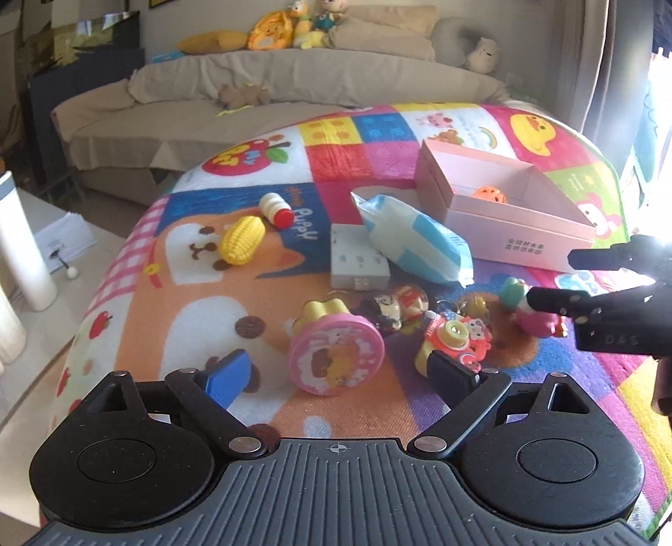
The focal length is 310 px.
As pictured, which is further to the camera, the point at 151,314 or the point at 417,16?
the point at 417,16

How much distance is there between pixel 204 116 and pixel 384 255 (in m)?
1.222

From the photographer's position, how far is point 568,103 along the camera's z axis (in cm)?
71.0

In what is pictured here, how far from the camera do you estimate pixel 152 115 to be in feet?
4.010

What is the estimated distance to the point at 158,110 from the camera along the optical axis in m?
1.300

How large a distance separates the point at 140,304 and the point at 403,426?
0.224 m

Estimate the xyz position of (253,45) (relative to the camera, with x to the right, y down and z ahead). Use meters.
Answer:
(-0.448, -1.241, 1.304)

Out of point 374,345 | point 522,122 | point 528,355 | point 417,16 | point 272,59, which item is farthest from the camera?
point 272,59

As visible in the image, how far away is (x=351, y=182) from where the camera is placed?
43.3cm

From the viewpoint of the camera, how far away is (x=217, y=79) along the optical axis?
1365mm

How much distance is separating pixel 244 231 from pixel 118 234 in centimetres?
124.3

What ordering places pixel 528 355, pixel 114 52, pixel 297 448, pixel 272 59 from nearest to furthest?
pixel 297 448
pixel 528 355
pixel 272 59
pixel 114 52

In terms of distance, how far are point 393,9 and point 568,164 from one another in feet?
3.732

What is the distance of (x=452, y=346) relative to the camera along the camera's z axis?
0.646ft

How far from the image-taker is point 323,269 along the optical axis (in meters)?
0.283

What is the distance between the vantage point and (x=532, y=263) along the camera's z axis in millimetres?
308

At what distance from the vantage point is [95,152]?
1170mm

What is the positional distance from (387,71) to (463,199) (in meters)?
1.140

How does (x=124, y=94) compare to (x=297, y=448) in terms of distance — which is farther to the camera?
(x=124, y=94)

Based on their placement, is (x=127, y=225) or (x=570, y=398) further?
(x=127, y=225)

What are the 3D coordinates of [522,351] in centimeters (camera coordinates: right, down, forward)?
(15.3, 6.1, 22.2)

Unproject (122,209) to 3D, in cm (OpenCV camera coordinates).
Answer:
(-107.4, -33.9, 128.4)
